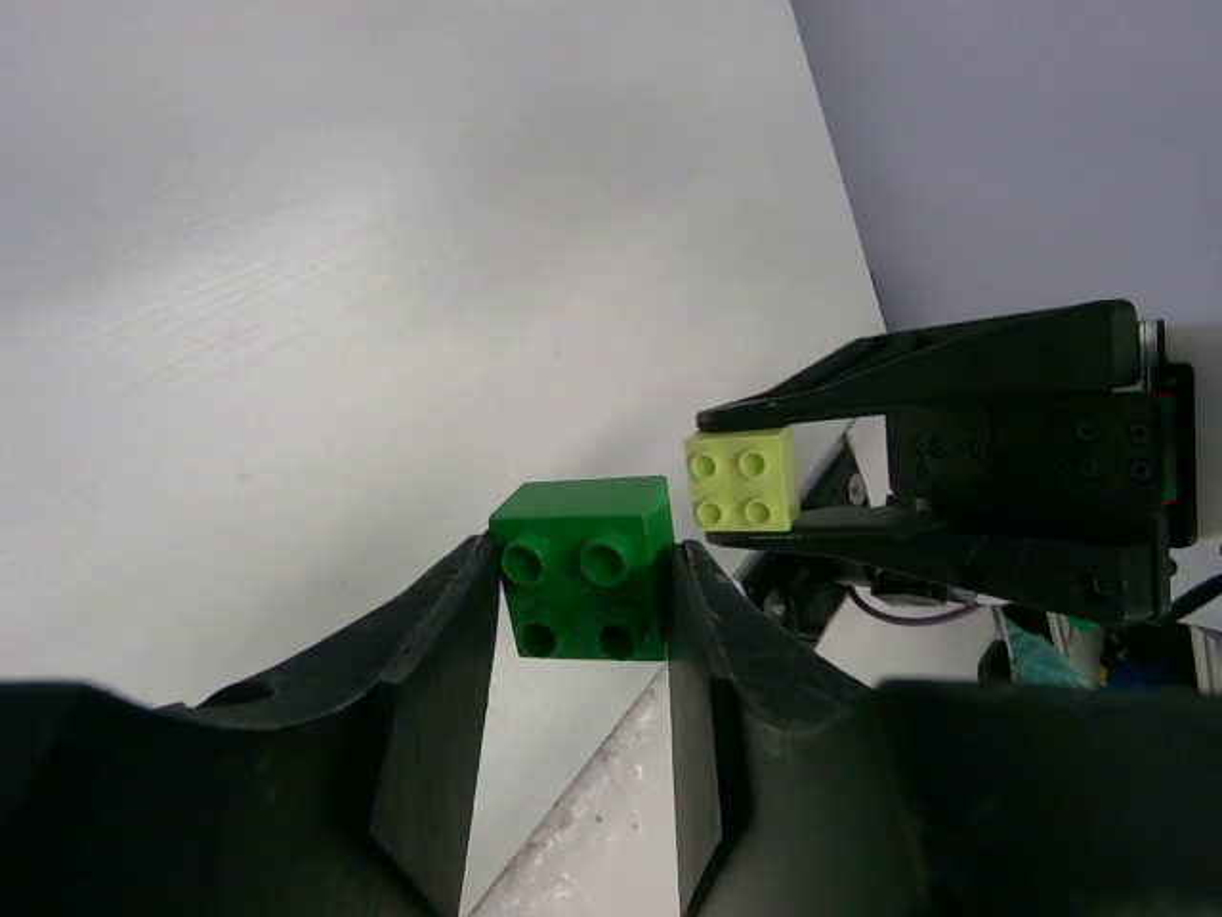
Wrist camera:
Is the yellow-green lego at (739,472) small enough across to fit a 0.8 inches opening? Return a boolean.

False

